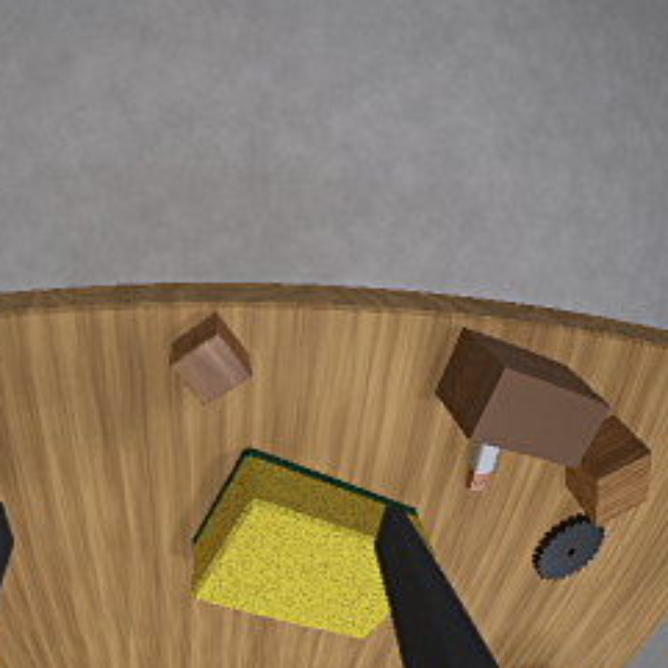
is the camera less than 0.4 m away from the block @ [209, 358]
Reply YES or NO.

YES.

is the camera less than 0.6 m away from the spot at pixel [162, 26]
Reply YES or NO.

NO.

is the camera less than 0.087 m away from the sponge @ [295, 547]
Reply YES or NO.

NO.

is the camera less than 0.38 m away from the cube @ [611, 472]
Reply YES or NO.

YES.

is the camera less than 0.38 m away from the plug @ [480, 467]
Reply YES or NO.

YES.

is the camera less than 0.7 m away from the gear @ [566, 547]
Reply YES or NO.

YES.

Give me the depth of the spot at pixel [109, 508]. [m] Just the number.

0.223

How far back from the lens is the spot at pixel [181, 519] in m? Just the number.

0.234

